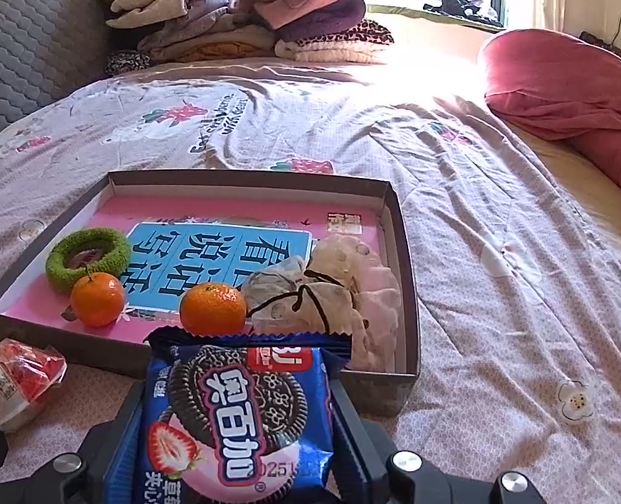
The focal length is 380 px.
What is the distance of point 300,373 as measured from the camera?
104 mm

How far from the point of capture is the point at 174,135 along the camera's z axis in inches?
20.42

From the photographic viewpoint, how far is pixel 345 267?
0.21 meters

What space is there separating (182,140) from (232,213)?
217 mm

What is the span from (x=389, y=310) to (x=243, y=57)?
117.1 centimetres

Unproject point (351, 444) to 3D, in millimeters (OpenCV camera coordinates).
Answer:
(12, 46, 85)

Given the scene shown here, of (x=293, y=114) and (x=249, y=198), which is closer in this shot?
(x=249, y=198)

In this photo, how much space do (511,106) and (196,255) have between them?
2.378 ft

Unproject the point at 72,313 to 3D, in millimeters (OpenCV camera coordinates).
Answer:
(-175, 44, 238)

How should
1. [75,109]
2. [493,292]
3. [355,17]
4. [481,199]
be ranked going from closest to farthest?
[493,292] → [481,199] → [75,109] → [355,17]

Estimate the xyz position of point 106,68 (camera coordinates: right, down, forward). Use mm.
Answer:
(-700, -695, 1124)

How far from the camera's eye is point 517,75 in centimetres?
66.3

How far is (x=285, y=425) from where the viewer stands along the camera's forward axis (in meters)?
0.09

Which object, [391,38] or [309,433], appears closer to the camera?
[309,433]

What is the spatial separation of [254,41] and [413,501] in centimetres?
131.6

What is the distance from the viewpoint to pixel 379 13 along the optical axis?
2350 millimetres

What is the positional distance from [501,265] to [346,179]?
16.5 centimetres

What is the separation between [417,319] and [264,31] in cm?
122.0

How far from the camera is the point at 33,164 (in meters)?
0.46

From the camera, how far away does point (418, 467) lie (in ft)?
0.24

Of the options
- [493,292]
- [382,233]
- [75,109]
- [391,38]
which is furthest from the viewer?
[391,38]

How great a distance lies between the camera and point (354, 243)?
226mm

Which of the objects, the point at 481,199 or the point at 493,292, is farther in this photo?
the point at 481,199
